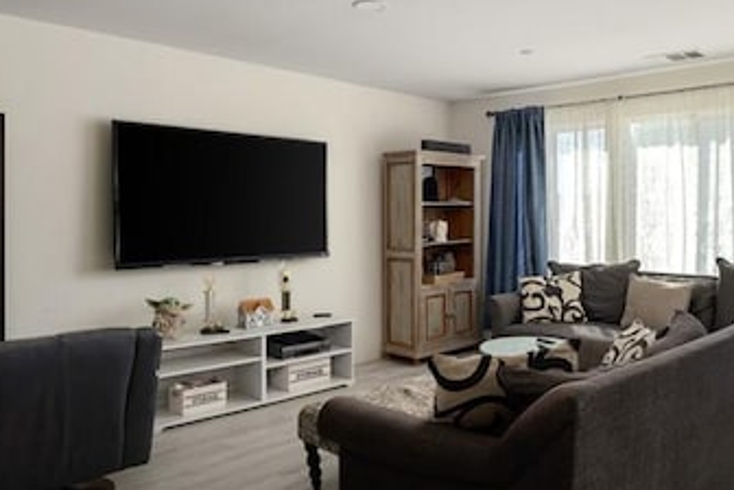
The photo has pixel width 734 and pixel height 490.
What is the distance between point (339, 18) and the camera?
351 cm

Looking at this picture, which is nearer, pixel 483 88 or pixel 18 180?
pixel 18 180

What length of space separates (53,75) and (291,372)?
7.70 ft

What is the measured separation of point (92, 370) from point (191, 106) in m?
2.11

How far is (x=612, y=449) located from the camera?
5.31ft

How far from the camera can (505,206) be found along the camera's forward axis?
5526 millimetres

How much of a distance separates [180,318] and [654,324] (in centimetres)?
312

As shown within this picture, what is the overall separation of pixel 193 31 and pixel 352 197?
1.91 metres

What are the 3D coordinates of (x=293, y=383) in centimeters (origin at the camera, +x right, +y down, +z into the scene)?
(-47, 96, 453)

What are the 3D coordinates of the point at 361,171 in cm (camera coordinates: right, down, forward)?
(-1, -64, 537)

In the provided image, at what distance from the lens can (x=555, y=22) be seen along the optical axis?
3.42m

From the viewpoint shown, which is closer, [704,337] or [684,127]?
[704,337]

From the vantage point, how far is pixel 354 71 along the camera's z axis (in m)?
4.82

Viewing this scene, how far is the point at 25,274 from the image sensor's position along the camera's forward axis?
151 inches

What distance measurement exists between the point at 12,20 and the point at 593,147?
403 centimetres

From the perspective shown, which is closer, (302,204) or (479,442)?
(479,442)

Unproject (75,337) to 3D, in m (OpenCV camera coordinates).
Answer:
(-1.18, 0.38, 2.86)

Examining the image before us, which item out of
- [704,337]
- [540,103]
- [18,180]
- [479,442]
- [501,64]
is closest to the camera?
[479,442]

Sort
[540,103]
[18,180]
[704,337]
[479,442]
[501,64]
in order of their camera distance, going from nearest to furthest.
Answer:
[479,442], [704,337], [18,180], [501,64], [540,103]

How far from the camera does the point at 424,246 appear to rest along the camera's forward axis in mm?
5377

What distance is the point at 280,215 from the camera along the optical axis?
4.68 metres

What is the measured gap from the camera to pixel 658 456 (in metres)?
1.81

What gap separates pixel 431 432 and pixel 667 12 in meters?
2.65
